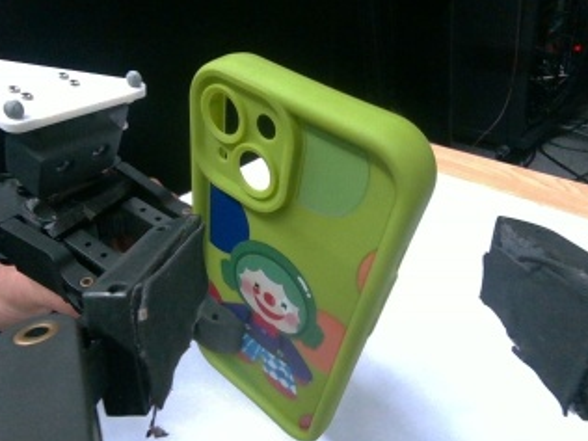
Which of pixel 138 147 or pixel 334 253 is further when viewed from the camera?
pixel 138 147

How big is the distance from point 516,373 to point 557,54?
6.028 ft

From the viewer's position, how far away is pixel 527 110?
4.998 ft

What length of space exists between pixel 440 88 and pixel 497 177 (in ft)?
3.543

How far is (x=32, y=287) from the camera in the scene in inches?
8.46

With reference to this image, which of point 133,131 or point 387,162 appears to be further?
point 133,131

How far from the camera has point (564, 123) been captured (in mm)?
1764

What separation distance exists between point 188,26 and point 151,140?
325 mm

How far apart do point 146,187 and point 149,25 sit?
0.988 metres

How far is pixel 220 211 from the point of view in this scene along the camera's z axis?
144 mm

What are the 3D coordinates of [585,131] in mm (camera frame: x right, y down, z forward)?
(1273, -390, 1717)

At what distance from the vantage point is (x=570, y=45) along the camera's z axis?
5.525 feet

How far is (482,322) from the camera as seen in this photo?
1.057 feet

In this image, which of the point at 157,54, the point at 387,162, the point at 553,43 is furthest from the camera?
the point at 553,43

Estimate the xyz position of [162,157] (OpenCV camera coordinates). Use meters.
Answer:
(-0.378, -0.183, 1.176)

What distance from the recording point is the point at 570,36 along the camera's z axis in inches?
65.75

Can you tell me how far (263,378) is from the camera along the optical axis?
0.573ft

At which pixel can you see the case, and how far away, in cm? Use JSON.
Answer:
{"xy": [311, 227], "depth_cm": 12.0}
